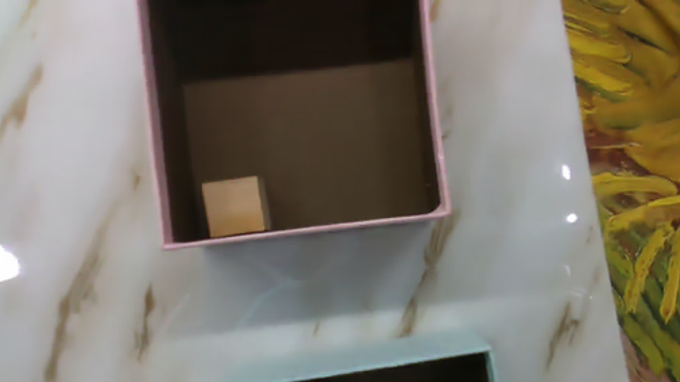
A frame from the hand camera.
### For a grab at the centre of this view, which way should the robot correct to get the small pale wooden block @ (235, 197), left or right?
Left

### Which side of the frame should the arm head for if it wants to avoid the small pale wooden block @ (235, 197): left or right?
Right

